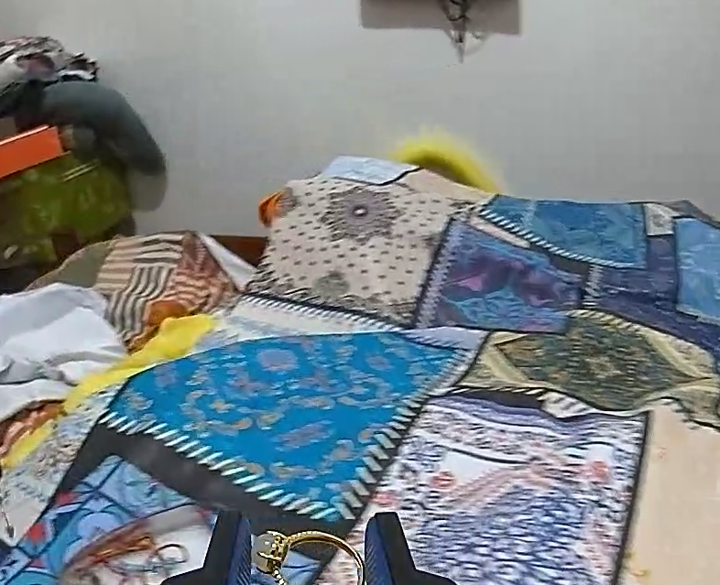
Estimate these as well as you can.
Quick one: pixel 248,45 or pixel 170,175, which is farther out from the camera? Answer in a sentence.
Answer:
Pixel 170,175 sits farther back.
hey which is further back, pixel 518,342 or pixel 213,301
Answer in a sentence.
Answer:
Pixel 213,301 is more distant.
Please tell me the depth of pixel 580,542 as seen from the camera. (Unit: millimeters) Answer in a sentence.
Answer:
I'd say 250 mm.
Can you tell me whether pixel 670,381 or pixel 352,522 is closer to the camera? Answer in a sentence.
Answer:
That's pixel 352,522.
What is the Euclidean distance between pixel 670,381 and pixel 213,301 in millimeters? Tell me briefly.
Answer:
Around 837 mm, point to point.
